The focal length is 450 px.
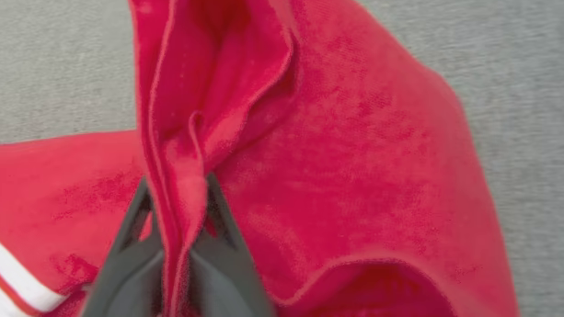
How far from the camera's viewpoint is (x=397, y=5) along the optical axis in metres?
0.223

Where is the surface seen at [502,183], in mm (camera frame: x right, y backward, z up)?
(73, -180, -8)

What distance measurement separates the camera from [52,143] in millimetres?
206

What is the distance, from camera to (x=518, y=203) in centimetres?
17.6

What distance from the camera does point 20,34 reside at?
11.25 inches

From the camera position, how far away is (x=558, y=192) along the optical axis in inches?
6.90

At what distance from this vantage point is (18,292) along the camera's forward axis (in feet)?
0.555

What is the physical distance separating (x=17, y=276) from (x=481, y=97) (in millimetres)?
198

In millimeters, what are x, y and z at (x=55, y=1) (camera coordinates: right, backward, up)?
(-161, -297, 115)

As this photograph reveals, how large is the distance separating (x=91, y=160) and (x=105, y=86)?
6.3 cm

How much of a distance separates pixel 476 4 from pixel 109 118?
17.6 centimetres

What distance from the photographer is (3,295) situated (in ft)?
0.562

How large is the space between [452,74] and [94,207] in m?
0.155

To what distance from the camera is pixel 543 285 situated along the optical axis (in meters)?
0.165

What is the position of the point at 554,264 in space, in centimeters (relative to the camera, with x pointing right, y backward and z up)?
(8.3, -16.6, -3.3)

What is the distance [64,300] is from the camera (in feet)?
0.563
